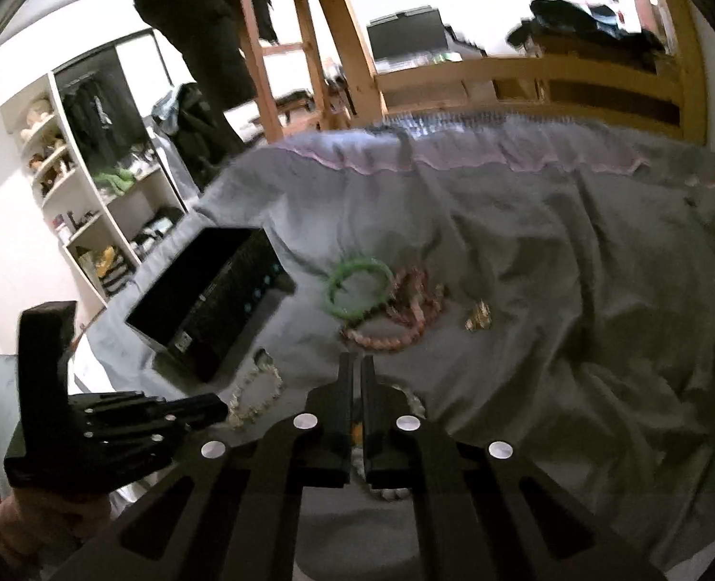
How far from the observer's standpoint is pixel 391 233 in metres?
0.330

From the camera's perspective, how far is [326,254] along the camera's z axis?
13.69 inches

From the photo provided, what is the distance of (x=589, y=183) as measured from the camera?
26.4cm

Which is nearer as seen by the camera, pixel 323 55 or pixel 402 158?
pixel 402 158

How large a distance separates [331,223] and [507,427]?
1.063 ft

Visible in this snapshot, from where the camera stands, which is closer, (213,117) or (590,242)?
(590,242)

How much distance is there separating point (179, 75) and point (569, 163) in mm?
2593

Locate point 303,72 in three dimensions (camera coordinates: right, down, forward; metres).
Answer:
(-0.452, -1.841, 1.969)

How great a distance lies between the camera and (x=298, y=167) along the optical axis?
48.3 cm

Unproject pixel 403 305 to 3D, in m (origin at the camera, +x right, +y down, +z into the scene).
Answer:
(0.041, 0.014, 0.264)

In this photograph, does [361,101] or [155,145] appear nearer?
[361,101]

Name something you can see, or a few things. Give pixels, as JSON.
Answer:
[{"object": "grey bracelet", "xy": [413, 399]}]

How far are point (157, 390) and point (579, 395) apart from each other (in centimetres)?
36.9

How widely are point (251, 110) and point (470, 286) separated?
280.1cm

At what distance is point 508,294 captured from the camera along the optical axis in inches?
8.34

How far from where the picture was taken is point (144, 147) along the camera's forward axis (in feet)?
5.383

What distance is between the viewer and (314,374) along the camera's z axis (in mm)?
234

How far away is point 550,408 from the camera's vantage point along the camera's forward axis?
0.137 metres
